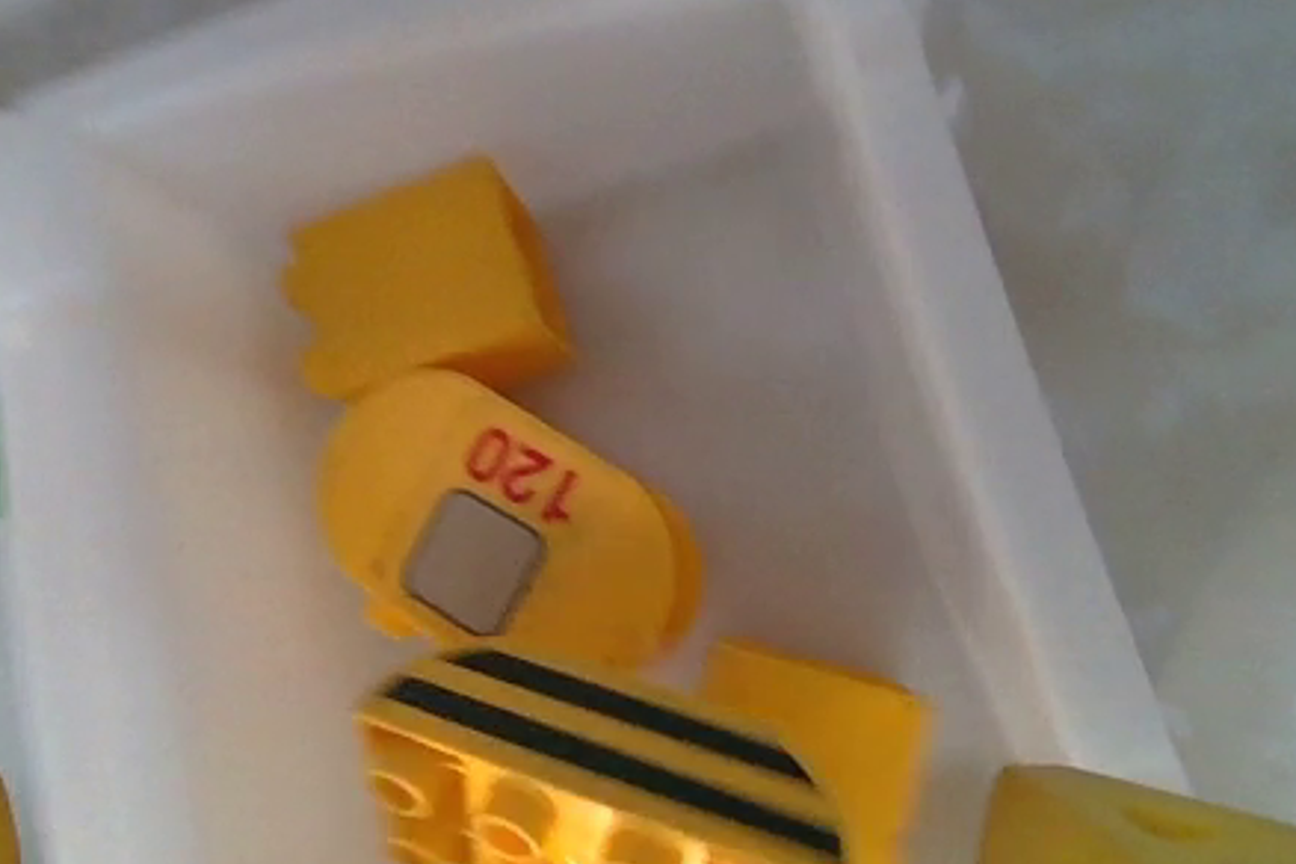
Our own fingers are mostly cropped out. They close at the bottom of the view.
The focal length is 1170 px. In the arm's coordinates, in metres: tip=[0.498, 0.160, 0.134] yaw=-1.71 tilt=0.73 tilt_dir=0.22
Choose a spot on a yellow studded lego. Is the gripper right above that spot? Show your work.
Yellow studded lego: at (616, 806)
Where the gripper would land: (626, 768)
Error right in the image ≈ -0.001 m
Error up in the image ≈ -0.004 m
Image right, in the arm's axes = (cos(yaw), sin(yaw)) = (cos(-1.71), sin(-1.71)) = (-0.139, -0.990)
Image up, in the arm's axes = (-sin(yaw), cos(yaw)) = (0.990, -0.139)
Move = error right · image right + error up · image up = -0.001 · (-0.139, -0.990) + (-0.004) · (0.990, -0.139) = (-0.004, 0.002) m
Target = tip + move = (0.498, 0.160) + (-0.004, 0.002) = (0.494, 0.162) m
Length of the move = √((-0.004)² + 0.002²) = 0.004 m
Lined up (within 0.02 m)? 0.004 < 0.02, so yes
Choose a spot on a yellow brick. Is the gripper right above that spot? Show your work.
Yellow brick: at (430, 273)
Where the gripper would land: (626, 768)
Error right in the image ≈ -0.037 m
Error up in the image ≈ 0.076 m
Image right, in the arm's axes = (cos(yaw), sin(yaw)) = (cos(-1.71), sin(-1.71)) = (-0.139, -0.990)
Image up, in the arm's axes = (-sin(yaw), cos(yaw)) = (0.990, -0.139)
Move = error right · image right + error up · image up = -0.037 · (-0.139, -0.990) + 0.076 · (0.990, -0.139) = (0.080, 0.026) m
Target = tip + move = (0.498, 0.160) + (0.080, 0.026) = (0.578, 0.186) m
Length of the move = √(0.080² + 0.026²) = 0.084 m
Lined up (within 0.02 m)? 0.084 ≥ 0.02, so no
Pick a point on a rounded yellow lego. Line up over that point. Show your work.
Rounded yellow lego: at (477, 525)
Where the gripper would land: (626, 768)
Error right in the image ≈ -0.029 m
Error up in the image ≈ 0.033 m
Image right, in the arm's axes = (cos(yaw), sin(yaw)) = (cos(-1.71), sin(-1.71)) = (-0.139, -0.990)
Image up, in the arm's axes = (-sin(yaw), cos(yaw)) = (0.990, -0.139)
Move = error right · image right + error up · image up = -0.029 · (-0.139, -0.990) + 0.033 · (0.990, -0.139) = (0.037, 0.024) m
Target = tip + move = (0.498, 0.160) + (0.037, 0.024) = (0.535, 0.184) m
Length of the move = √(0.037² + 0.024²) = 0.044 m
Lined up before the move (within 0.02 m)? 0.044 ≥ 0.02, so no
